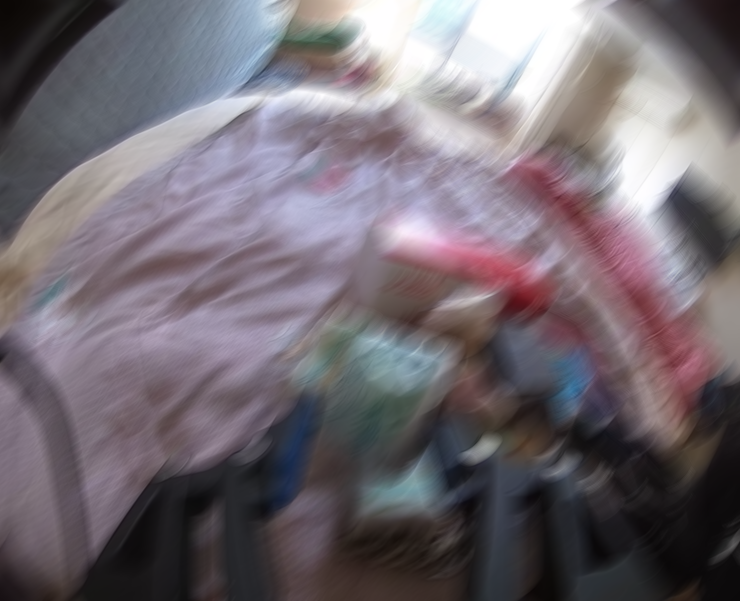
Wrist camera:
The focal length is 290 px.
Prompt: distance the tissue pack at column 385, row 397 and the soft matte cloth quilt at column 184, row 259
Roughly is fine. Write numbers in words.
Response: Twenty-two centimetres.

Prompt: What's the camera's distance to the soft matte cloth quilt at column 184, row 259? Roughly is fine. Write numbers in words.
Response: Twenty-one centimetres.

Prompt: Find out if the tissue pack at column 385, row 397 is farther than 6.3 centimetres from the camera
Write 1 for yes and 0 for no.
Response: 1

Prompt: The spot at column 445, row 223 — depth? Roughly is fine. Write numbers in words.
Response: Forty-two centimetres.

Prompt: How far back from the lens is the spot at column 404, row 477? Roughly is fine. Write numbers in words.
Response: Ten centimetres.

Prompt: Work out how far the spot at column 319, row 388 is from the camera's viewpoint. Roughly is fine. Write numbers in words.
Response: Eleven centimetres.

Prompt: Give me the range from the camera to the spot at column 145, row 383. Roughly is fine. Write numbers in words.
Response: Fourteen centimetres.

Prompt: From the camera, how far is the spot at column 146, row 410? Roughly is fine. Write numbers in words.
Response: Thirteen centimetres.

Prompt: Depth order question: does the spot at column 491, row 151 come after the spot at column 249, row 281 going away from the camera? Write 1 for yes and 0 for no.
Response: 1

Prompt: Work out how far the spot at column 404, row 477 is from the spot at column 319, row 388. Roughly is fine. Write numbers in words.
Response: Five centimetres.

